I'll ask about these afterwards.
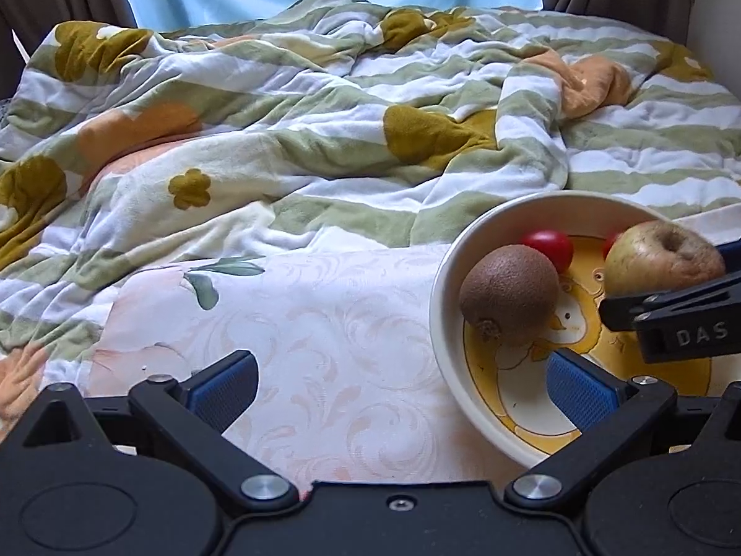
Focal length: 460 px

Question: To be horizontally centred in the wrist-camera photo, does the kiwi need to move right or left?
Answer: Left.

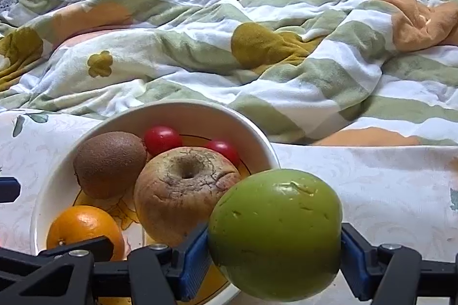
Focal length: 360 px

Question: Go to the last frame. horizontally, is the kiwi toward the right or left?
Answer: Left.

